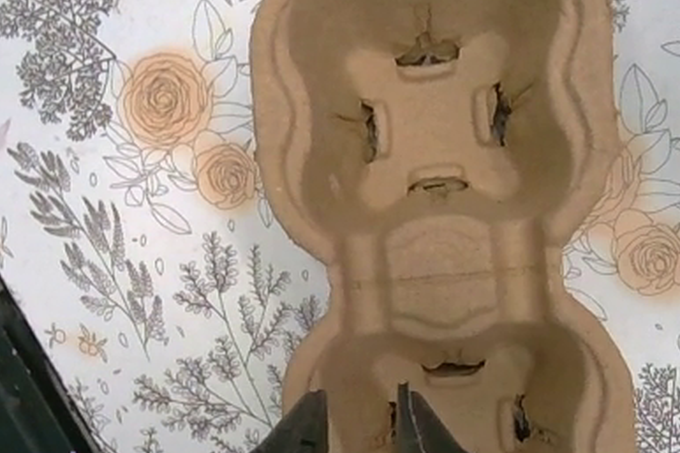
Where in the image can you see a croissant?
The camera can't see the croissant from here.
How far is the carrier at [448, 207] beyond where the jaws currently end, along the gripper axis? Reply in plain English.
It's 7.9 cm.
